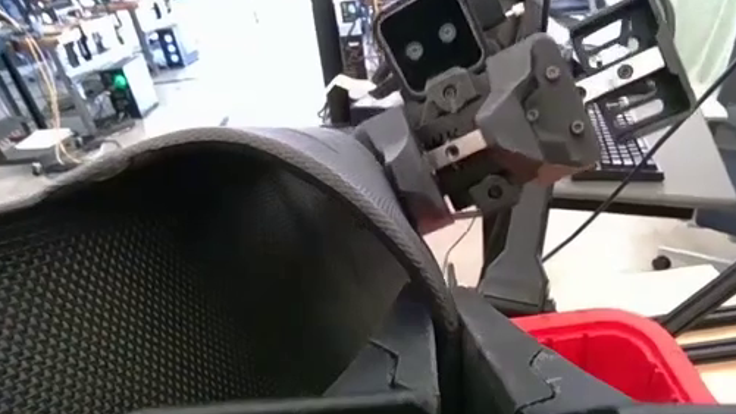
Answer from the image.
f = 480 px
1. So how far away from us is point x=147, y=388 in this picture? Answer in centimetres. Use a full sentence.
The estimated depth of point x=147, y=388 from the camera is 13.1 cm.
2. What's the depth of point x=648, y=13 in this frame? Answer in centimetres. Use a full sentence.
The z-distance from the camera to point x=648, y=13 is 18.8 cm.
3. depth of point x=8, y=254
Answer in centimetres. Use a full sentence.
Point x=8, y=254 appears at a camera distance of 11.0 cm.
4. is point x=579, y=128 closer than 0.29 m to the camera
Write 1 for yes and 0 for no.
1
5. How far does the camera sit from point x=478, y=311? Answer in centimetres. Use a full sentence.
The range from the camera to point x=478, y=311 is 8.8 cm.
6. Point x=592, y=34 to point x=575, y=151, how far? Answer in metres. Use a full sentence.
Measured point to point, point x=592, y=34 and point x=575, y=151 are 0.064 m apart.
